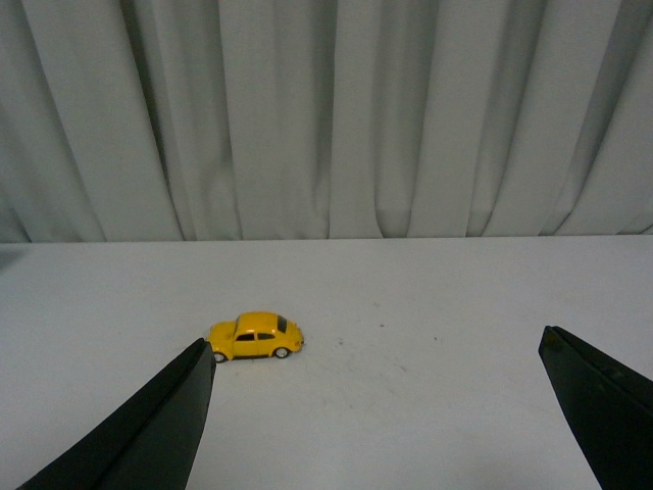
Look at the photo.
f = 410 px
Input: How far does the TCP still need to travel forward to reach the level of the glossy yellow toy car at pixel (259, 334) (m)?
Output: 0.225 meters along the approach axis.
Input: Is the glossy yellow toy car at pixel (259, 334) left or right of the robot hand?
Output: I'd say left.
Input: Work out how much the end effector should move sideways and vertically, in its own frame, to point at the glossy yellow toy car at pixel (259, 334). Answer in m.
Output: Move 0.074 meters left and 0.200 meters down.
